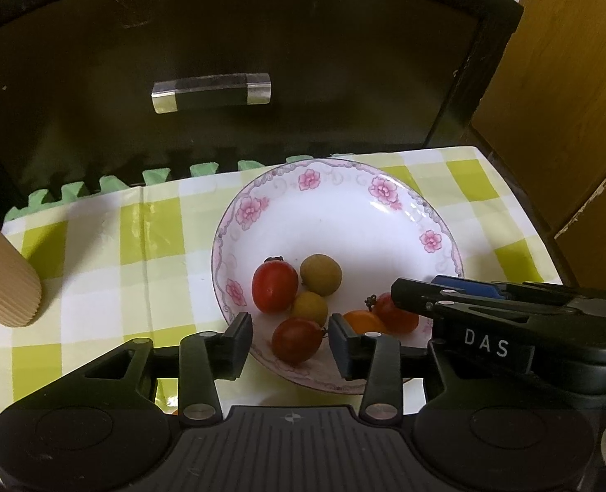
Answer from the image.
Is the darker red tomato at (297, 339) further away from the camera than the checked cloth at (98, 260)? no
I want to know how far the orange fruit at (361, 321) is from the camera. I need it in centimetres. 18 centimetres
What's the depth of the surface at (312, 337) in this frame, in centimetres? 17 centimetres
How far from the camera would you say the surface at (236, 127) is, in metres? 0.25 metres
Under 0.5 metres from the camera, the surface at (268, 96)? yes
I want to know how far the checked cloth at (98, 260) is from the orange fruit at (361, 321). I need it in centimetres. 20 centimetres
